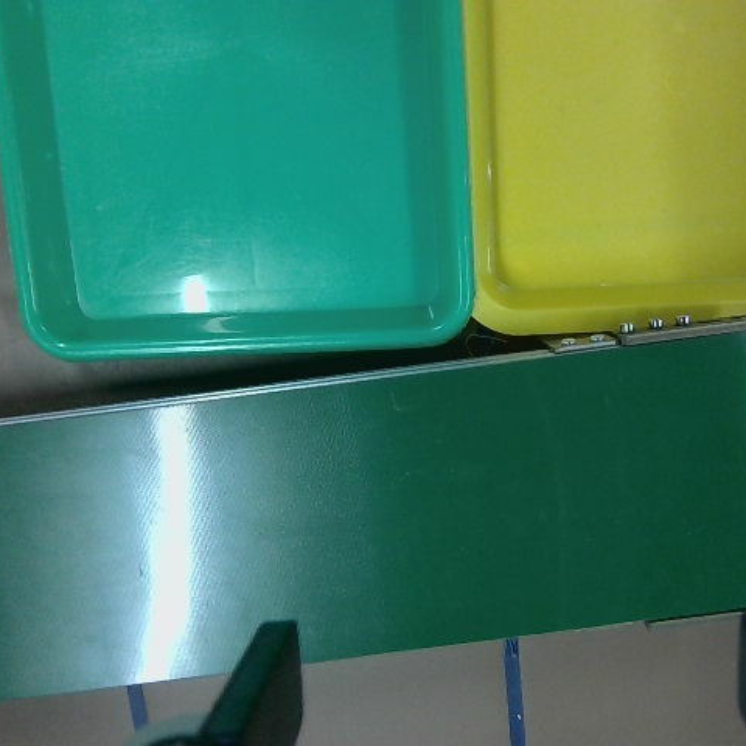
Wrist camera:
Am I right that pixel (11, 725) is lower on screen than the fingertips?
Yes
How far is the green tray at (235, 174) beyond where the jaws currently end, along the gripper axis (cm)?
26.5 cm
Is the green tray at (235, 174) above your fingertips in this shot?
Yes
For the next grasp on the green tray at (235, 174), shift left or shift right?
Left
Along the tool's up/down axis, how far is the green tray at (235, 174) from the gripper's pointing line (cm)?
Up by 14.1 cm
